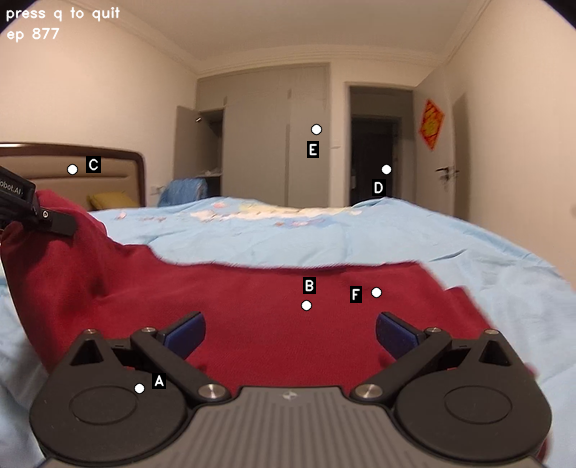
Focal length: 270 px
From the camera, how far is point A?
Close to 0.05 m.
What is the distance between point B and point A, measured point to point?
roughly 0.20 m
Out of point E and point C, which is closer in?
It's point C.
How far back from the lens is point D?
Close to 4.25 m.
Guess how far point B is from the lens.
Estimated at 0.25 m.
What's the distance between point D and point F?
Estimated: 4.51 m.
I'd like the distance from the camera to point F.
Depth: 0.26 m.
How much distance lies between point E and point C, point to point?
That's roughly 2.52 m.
